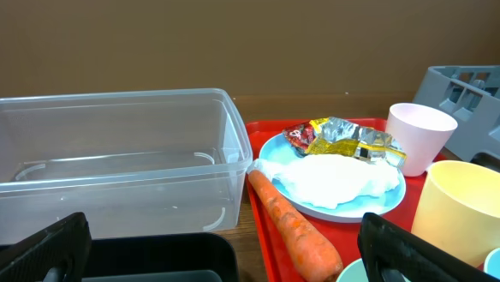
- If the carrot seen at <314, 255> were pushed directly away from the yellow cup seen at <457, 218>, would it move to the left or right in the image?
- left
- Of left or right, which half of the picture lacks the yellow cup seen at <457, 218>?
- left
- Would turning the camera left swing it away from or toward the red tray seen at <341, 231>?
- away from
